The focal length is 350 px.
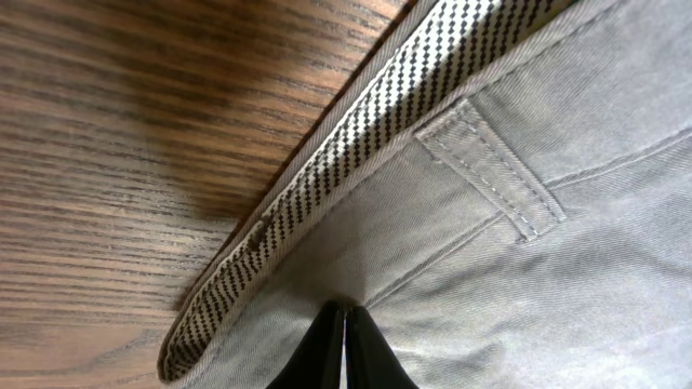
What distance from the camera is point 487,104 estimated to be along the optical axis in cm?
6.9

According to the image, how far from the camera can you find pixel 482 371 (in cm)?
11.7

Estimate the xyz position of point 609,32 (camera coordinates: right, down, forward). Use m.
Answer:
(0.049, -0.030, 0.065)

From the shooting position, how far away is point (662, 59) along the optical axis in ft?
0.23

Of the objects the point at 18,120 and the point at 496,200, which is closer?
the point at 18,120

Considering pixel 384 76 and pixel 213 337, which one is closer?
pixel 384 76

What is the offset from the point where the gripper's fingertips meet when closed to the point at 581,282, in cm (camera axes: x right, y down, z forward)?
(7.1, -0.8, 0.8)

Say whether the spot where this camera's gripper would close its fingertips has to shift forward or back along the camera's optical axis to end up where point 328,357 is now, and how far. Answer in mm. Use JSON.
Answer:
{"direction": "back", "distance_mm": 29}

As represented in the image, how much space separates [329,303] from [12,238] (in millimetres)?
72

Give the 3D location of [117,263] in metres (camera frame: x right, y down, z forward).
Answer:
(-0.055, 0.016, 0.083)

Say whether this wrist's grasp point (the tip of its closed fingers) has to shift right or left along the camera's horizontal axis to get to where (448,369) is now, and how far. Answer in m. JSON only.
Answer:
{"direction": "right", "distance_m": 0.034}

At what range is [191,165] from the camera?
7.2 centimetres

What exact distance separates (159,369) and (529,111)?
0.371 feet

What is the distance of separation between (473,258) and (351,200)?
3.8cm

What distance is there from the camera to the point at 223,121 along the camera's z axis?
0.223 feet

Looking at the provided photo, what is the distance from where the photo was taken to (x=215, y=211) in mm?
80

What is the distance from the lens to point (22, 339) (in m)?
0.09

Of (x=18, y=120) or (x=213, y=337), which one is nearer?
(x=18, y=120)

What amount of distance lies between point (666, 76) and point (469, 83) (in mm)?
42

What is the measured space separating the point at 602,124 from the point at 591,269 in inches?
1.89

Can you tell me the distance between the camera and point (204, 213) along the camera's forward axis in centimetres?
8.0

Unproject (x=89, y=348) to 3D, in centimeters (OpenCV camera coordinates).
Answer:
(-7.4, 4.4, 9.9)

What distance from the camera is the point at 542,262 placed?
9.7cm

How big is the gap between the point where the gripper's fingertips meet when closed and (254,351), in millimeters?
27
